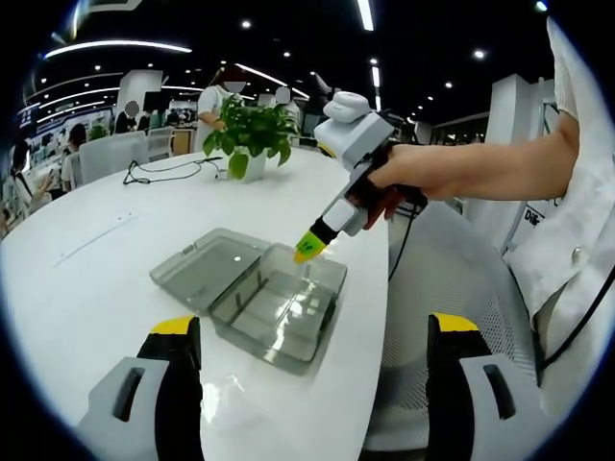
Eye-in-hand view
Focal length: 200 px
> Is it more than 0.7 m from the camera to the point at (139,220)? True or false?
false
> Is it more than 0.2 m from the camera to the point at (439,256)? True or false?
true
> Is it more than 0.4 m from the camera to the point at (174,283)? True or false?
false
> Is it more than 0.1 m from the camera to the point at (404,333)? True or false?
true
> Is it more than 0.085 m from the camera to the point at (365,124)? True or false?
true
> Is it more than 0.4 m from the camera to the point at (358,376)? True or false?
false
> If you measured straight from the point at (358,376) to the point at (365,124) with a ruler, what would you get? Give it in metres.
The estimated distance from the point at (365,124) to the point at (358,376) is 0.267 m.
